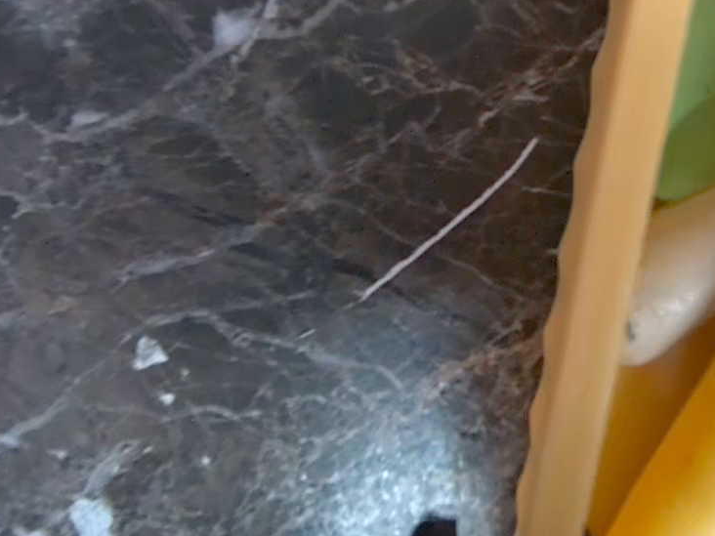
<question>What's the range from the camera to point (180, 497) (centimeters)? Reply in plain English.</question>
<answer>From where the picture was taken, point (180, 497) is about 15.4cm away.</answer>
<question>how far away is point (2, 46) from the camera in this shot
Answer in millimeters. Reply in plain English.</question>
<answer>The camera sees point (2, 46) at a depth of 132mm.</answer>
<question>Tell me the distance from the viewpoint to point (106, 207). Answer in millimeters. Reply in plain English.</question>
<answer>The range from the camera to point (106, 207) is 138mm.</answer>
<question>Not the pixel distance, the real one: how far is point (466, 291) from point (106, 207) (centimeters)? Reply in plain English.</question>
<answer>Straight-line distance, point (466, 291) to point (106, 207): 7.0cm.</answer>
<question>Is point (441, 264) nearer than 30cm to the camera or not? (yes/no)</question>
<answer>yes</answer>
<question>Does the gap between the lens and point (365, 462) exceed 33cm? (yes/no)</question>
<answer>no</answer>
